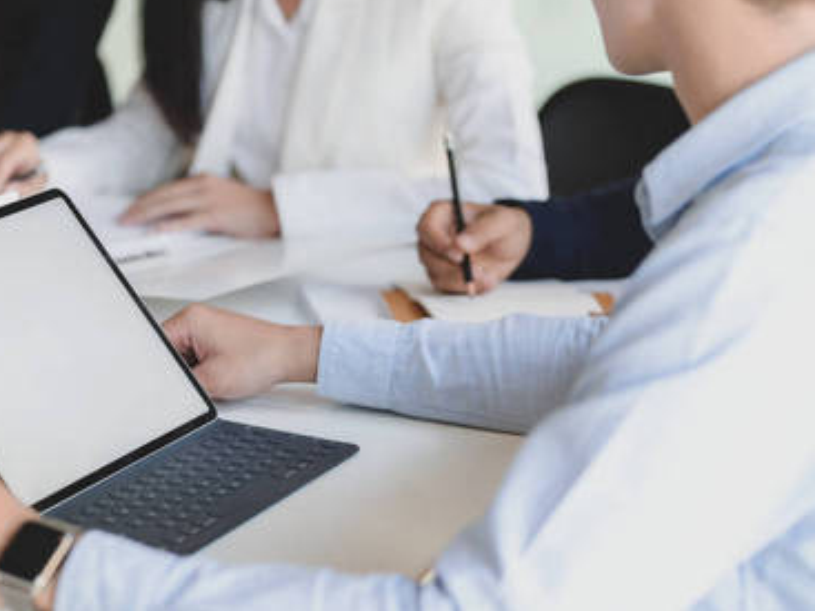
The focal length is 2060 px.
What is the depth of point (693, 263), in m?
1.089
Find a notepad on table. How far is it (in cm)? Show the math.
Pixel: (505, 301)
Edges: (396, 285), (605, 309)
Size in pixels = sqrt((605 - 396)^2 + (309 - 285)^2) = 210 px
Real size: about 17.0 cm
Depth = focal length * real size / size in pixels = 2060 * 17.0 / 210 = 166.8 cm
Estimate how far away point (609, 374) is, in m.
1.085
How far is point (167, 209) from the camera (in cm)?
190.2
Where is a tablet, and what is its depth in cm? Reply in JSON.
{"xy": [32, 347], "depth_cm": 134.5}
